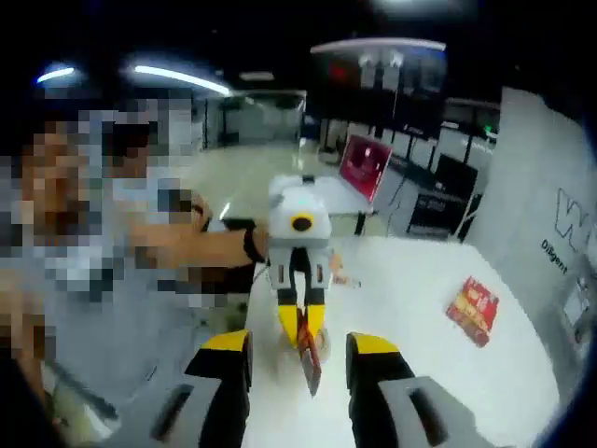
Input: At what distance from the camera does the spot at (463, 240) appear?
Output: About 2.16 meters from the camera.
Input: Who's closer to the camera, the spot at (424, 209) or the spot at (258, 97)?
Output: The spot at (424, 209), by the look of it.
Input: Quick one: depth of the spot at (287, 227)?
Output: 0.23 meters from the camera.
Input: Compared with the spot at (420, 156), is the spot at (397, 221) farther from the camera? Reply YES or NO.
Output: NO
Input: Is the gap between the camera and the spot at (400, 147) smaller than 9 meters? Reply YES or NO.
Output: YES
